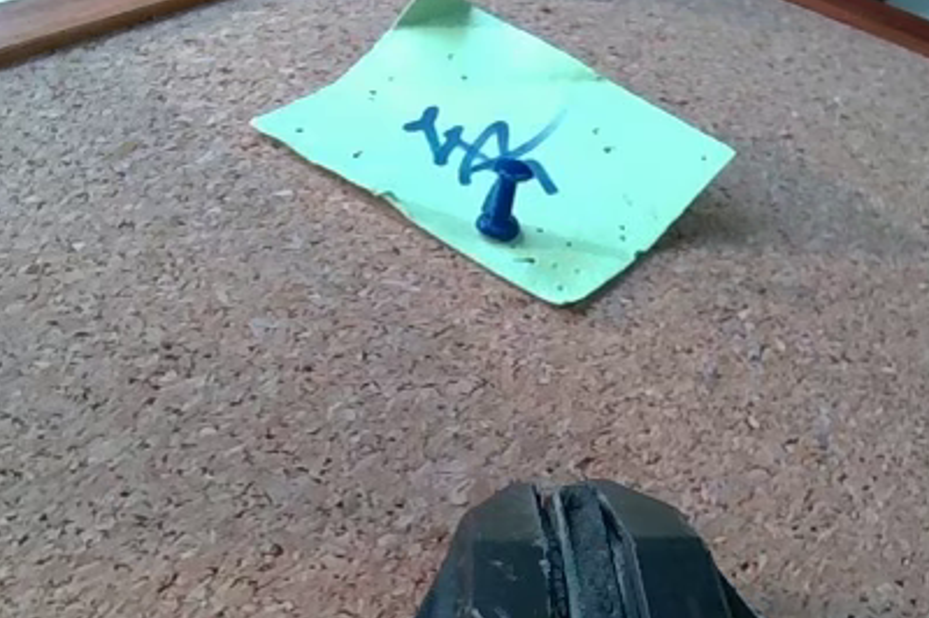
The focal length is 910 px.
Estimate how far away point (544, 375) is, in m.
0.13
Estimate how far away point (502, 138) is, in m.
0.18
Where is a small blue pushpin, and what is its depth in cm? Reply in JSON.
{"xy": [493, 219], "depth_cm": 15.5}
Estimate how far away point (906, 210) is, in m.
0.18
